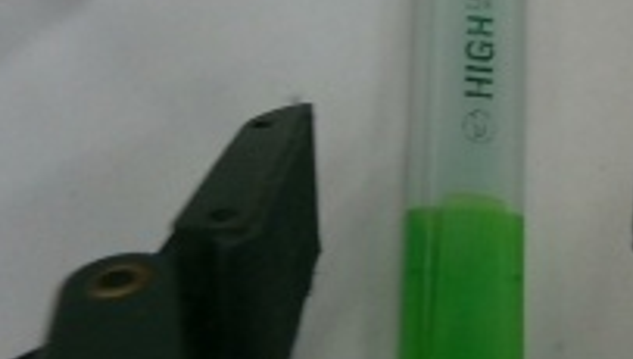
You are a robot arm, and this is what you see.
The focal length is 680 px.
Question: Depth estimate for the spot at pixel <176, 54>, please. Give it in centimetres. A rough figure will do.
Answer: Approximately 15 centimetres

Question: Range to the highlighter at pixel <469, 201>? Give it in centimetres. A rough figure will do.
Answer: Approximately 13 centimetres

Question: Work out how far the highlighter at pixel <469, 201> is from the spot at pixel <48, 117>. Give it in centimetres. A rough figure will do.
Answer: Approximately 9 centimetres

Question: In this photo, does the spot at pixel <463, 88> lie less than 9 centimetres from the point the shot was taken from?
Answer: No

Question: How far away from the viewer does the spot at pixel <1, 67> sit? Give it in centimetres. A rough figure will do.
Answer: Approximately 15 centimetres

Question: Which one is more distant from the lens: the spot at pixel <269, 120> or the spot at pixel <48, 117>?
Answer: The spot at pixel <48, 117>

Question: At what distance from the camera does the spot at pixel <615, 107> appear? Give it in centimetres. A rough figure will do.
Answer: Approximately 15 centimetres

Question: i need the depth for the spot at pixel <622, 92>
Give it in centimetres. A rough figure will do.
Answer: Approximately 15 centimetres

